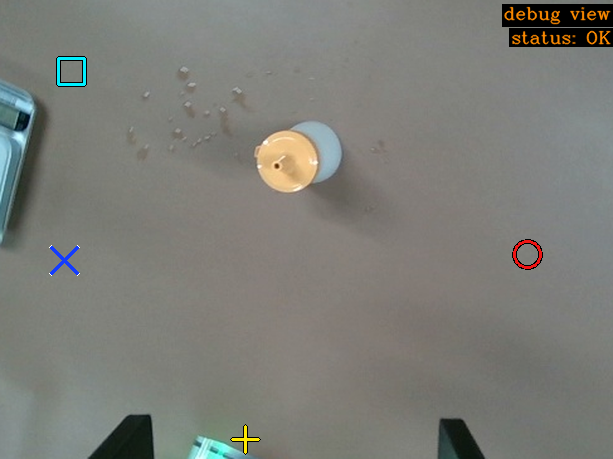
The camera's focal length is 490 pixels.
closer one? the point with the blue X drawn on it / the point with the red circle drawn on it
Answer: The point with the red circle drawn on it.
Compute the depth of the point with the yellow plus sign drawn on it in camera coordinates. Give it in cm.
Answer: About 68 centimetres.
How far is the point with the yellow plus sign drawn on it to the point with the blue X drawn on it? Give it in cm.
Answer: About 34 centimetres.
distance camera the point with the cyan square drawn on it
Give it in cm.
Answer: About 60 centimetres.
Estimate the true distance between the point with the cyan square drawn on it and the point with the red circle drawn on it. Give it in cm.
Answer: About 59 centimetres.
